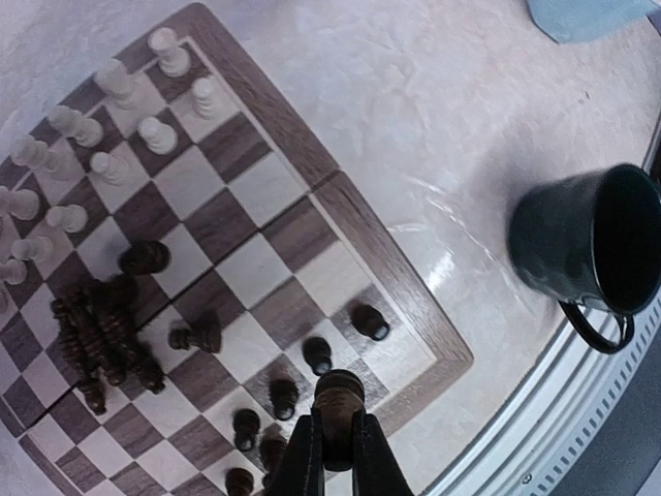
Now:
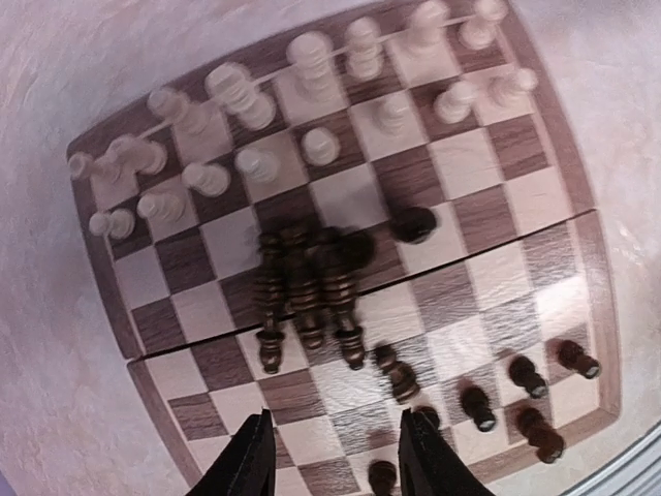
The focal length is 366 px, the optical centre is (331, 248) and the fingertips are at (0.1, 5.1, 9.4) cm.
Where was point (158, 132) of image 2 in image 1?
out of view
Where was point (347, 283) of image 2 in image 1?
[117, 321]
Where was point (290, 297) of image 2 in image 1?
[84, 346]
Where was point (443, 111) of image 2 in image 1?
[152, 145]
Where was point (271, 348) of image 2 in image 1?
[90, 393]
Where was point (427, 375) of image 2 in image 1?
[226, 381]
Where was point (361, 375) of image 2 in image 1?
[170, 397]
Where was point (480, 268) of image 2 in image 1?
[231, 270]
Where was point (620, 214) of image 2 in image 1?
[393, 162]
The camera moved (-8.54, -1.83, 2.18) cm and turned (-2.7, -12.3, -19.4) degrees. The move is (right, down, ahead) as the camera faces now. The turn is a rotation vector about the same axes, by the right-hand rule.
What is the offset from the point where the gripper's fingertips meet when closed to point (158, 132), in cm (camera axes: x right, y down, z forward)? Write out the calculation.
Same point in image 1: out of view, so can't triangulate
Depth ≈ 18.1 cm
Right of the camera ≈ -9.6 cm
Down from the camera ≈ -6.4 cm
Offset = (right, down, depth) - fingertips = (-9.6, -6.4, 18.1) - (0.1, 5.1, 9.4) = (-9.7, -11.5, 8.7) cm
Would the fingertips close on that exact spot? no
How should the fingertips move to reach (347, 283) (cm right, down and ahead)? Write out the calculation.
Same point in image 1: (117, 321)
Lens distortion: too large to triangulate
Depth ≈ 16.2 cm
Right of the camera = (x - centre x) × depth / focal length = (347 - 331) × 16.2 / 366 = 0.7 cm
Down from the camera = (y - centre y) × depth / focal length = (283 - 248) × 16.2 / 366 = 1.5 cm
Offset = (right, down, depth) - fingertips = (0.7, 1.5, 16.2) - (0.1, 5.1, 9.4) = (0.6, -3.6, 6.8) cm
Would the fingertips close on that exact spot? no
